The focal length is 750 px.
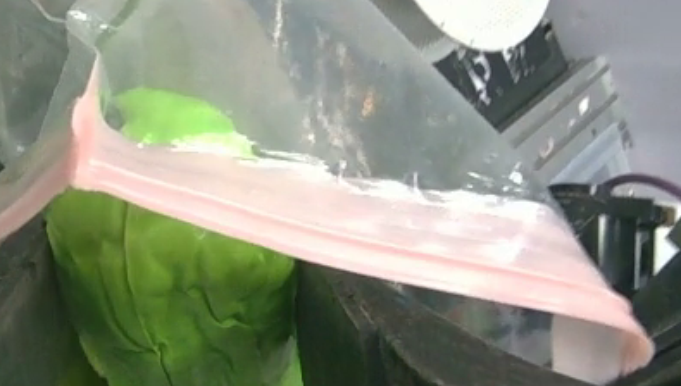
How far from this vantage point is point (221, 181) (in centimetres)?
11.3

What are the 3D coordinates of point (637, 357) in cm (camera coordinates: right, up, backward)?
(4.5, -2.6, -12.9)

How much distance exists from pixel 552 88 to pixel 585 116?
54 mm

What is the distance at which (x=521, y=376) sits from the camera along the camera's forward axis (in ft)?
0.26

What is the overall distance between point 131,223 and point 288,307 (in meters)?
0.03

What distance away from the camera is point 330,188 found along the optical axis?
12.1cm

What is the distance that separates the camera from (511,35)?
523 millimetres

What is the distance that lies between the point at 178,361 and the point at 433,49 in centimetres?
46.8

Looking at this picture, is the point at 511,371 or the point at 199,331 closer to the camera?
the point at 511,371

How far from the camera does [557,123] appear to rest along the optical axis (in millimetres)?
695

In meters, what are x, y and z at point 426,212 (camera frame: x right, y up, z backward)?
(0.013, -0.003, -0.124)

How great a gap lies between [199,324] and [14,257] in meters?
0.03

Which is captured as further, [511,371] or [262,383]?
[262,383]

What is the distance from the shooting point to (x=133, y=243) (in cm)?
11.4

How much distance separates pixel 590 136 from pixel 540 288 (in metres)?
0.65

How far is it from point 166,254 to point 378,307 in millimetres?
35

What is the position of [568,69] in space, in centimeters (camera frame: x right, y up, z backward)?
(20.3, 11.4, -72.5)

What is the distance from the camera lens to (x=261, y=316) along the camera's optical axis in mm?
127

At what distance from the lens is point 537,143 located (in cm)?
66.9

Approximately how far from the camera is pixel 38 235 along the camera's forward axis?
0.402 ft
